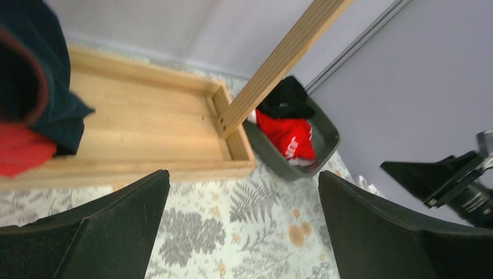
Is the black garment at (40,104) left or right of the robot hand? left
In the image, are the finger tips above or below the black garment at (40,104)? below
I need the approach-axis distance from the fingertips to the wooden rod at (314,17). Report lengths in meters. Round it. about 0.31 meters
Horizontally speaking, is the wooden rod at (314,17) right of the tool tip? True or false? true
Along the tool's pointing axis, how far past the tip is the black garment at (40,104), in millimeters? about 63 millimeters
